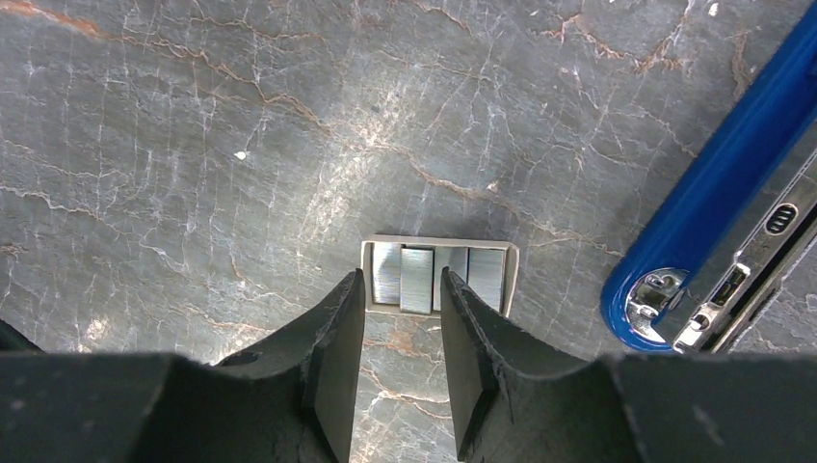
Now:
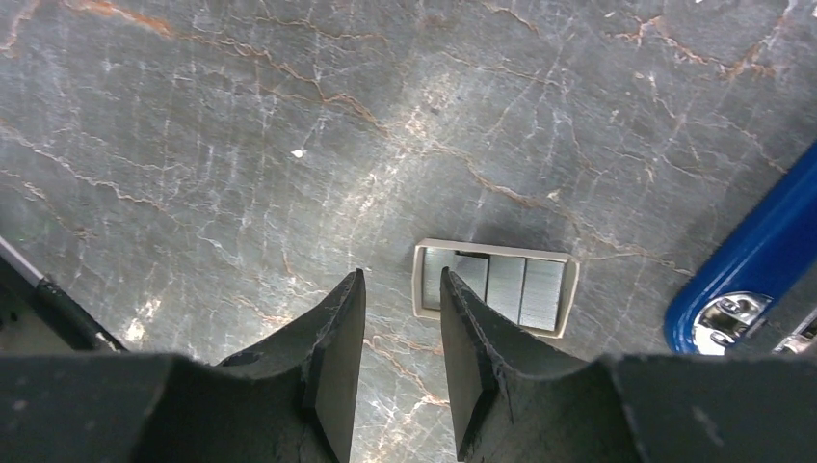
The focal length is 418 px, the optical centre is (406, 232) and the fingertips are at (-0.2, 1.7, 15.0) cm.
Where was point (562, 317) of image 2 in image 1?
[506, 304]
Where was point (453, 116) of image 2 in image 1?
[393, 113]
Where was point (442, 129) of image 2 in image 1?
[383, 126]
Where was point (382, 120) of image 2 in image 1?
[323, 119]
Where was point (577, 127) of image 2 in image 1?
[511, 120]
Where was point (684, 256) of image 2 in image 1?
[615, 238]
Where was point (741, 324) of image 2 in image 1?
[666, 298]
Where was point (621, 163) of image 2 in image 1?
[553, 153]
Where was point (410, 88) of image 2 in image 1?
[350, 86]
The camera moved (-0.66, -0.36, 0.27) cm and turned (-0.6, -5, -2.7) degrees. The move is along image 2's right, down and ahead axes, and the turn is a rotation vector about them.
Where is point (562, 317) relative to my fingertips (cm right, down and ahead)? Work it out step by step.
Match in image 1: (506, 304)
Lens distortion: small
With the camera's turn undone = (506, 304) rotated by (0.6, 5, 2.7) degrees = (542, 307)
Disparity in x = 542 − 562 = -20 px
Pixels from centre = 542 − 406 = 136 px
Depth = (focal length × move right − pixels from centre × move ahead) / disparity = (418 × (-0.66) − 136 × 0.27) / (-20) = (-275.88 − 36.72) / (-20) = -312.6 / (-20) = 15.6 cm
Right of the camera = (x − centre x) × depth / focal length = (562 − 406) × 15.6 / 418 = 5.8 cm
Down from the camera = (y − centre y) × depth / focal length = (317 − 232) × 15.6 / 418 = 3.2 cm
From the fingertips = (right, down, depth) − fingertips = (5.8, 3.2, 15.6) − (-0.2, 1.7, 15.0) = (6.0, 1.5, 0.6) cm
Between the fingers? no
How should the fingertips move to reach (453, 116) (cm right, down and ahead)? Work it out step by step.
Match in image 1: (393, 113)
Lens distortion: small
With the camera's turn undone = (393, 113) rotated by (0.6, 5, 2.7) degrees = (435, 108)
Disparity in x = 435 − 453 = -18 px
Pixels from centre = 435 − 406 = 29 px
Depth = (focal length × move right − pixels from centre × move ahead) / disparity = (418 × (-0.66) − 29 × 0.27) / (-18) = (-275.88 − 7.83) / (-18) = -283.71 / (-18) = 15.8 cm
Right of the camera = (x − centre x) × depth / focal length = (453 − 406) × 15.8 / 418 = 1.8 cm
Down from the camera = (y − centre y) × depth / focal length = (116 − 232) × 15.8 / 418 = -4.4 cm
From the fingertips = (right, down, depth) − fingertips = (1.8, -4.4, 15.8) − (-0.2, 1.7, 15.0) = (2.0, -6.1, 0.8) cm
Between the fingers? no
